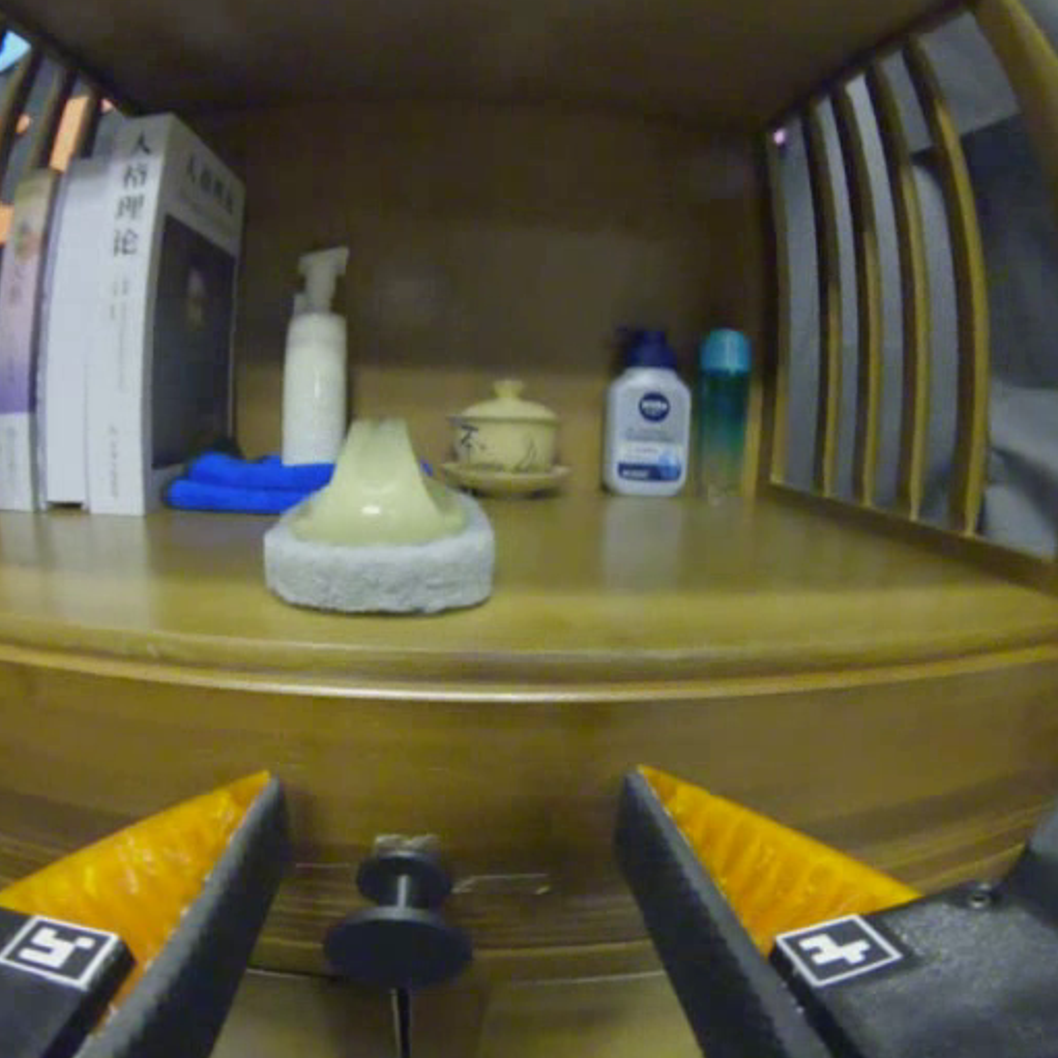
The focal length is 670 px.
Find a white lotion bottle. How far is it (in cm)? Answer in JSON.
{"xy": [311, 365], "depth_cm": 44.3}
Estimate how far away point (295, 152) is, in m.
0.453
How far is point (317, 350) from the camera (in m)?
0.442
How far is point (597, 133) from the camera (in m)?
0.455
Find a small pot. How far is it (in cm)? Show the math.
Pixel: (504, 427)
Edge pixels: (452, 425), (555, 425)
Size in pixels = 555 − 452 = 103 px
Physical size ≈ 6.7 cm
Depth = focal length × physical size ÷ size in pixels = 670 × 6.7 ÷ 103 = 43.6 cm
